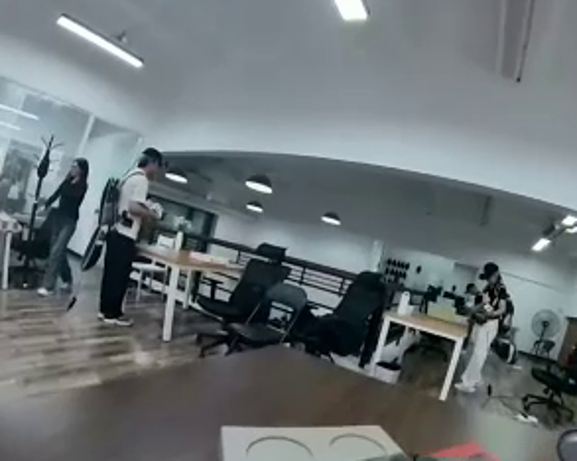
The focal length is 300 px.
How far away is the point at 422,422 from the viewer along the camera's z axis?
1.595ft

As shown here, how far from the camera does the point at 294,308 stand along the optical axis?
7.545 feet

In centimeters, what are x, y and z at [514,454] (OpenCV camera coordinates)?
(41.6, 43.2, 35.1)

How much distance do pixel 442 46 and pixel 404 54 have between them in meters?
0.41

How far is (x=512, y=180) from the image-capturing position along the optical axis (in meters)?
2.19

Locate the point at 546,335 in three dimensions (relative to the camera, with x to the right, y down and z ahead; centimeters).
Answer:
(415.7, 157.7, 340.8)

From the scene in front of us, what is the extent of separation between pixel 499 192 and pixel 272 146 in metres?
2.56

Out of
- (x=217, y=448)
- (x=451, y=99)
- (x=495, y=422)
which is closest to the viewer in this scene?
(x=217, y=448)

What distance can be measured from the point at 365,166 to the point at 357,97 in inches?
32.34

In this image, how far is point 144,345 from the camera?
8.391 feet

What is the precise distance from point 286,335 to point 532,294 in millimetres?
4279

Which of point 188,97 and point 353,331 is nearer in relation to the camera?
point 353,331

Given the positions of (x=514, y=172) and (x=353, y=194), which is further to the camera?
(x=353, y=194)

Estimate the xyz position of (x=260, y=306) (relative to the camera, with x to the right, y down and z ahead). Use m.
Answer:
(-0.251, 0.627, 2.570)

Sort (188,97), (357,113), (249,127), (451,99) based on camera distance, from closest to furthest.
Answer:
(451,99) → (357,113) → (249,127) → (188,97)

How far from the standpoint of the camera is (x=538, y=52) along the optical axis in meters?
2.02

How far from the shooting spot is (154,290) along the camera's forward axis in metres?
4.66

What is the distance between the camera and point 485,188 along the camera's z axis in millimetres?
2337

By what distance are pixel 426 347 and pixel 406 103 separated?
384.3 centimetres

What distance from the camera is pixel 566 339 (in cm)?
318.9

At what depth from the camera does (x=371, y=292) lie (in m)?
2.58

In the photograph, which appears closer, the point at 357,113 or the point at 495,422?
the point at 495,422

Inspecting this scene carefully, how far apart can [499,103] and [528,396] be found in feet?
11.25
